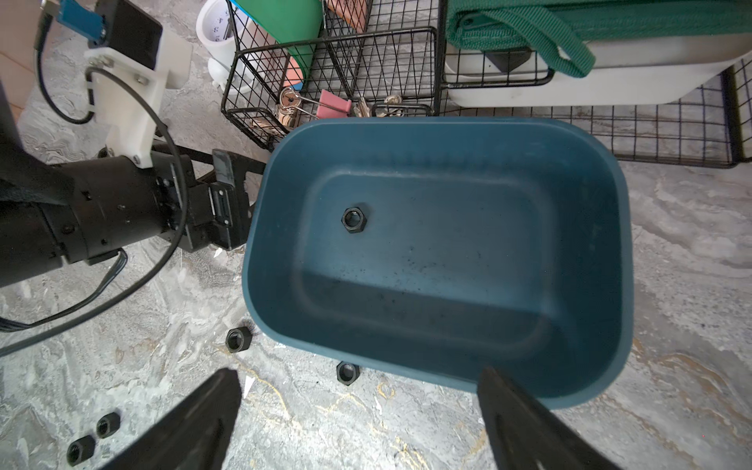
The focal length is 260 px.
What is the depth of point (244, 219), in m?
0.205
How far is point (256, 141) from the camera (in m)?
0.284
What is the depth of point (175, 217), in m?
0.189
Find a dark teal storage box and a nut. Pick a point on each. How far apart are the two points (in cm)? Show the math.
Dark teal storage box: at (447, 252), depth ≈ 23.4 cm
Nut: at (347, 372), depth ≈ 23.2 cm
Difference across the image ≈ 13.3 cm
Depth difference = 23.4 - 23.2 = 0.2 cm
Distance = sqrt(difference across the image^2 + depth difference^2) = sqrt(13.3^2 + 0.2^2) = 13.3 cm
